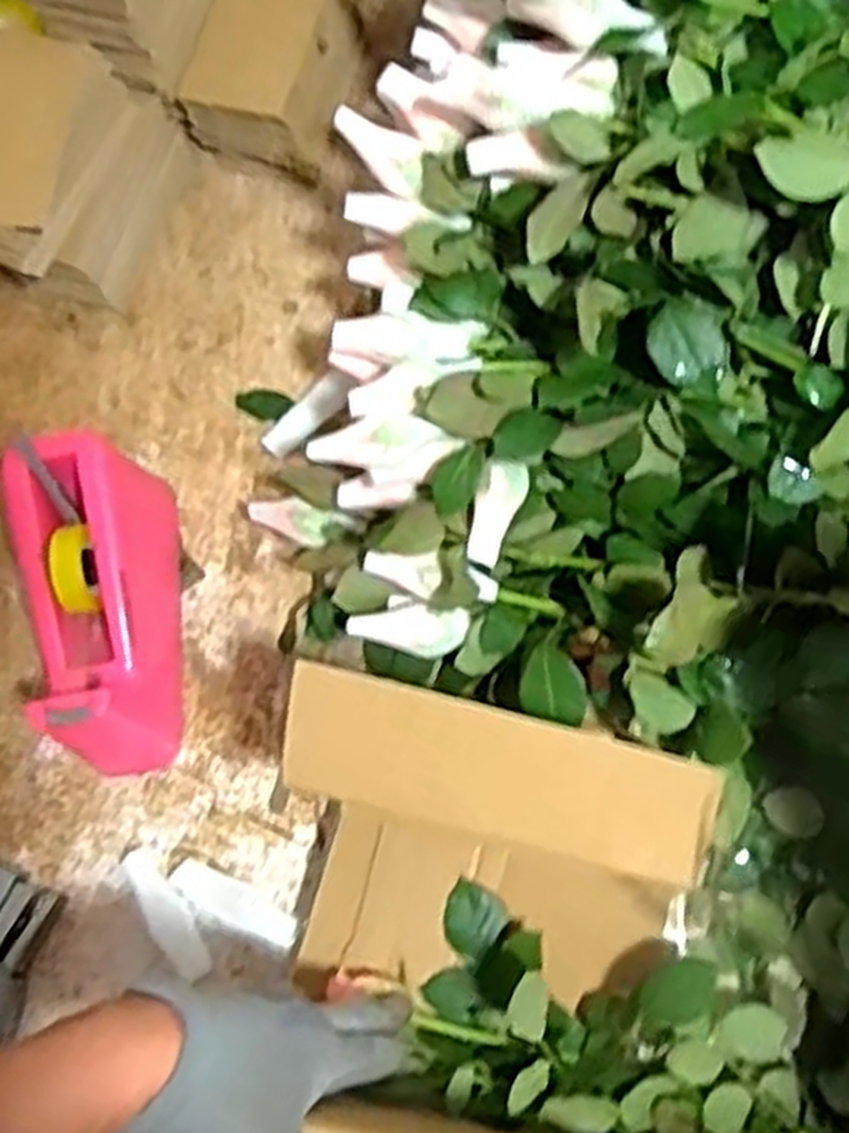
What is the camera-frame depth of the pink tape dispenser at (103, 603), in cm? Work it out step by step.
Edge pixels: (81, 430), (120, 776)
Physical size across the line of sight ≈ 22.3 cm
Size in the image = sqrt((120 - 81)^2 + (776 - 430)^2) = 348 px
Focal length ≈ 1100 px
Distance from the camera = focal length * physical size / size in the image = 1100 * 22.3 / 348 = 70.5 cm
